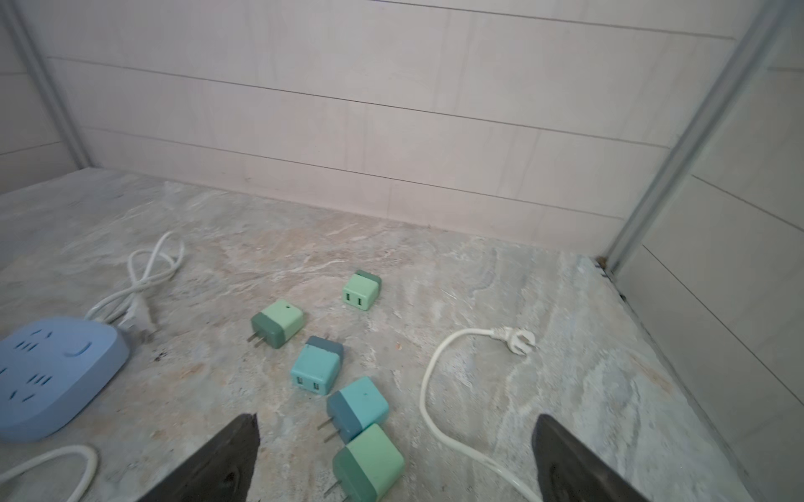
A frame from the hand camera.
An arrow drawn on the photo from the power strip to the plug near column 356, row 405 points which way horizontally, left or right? right
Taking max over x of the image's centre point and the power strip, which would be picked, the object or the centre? the centre
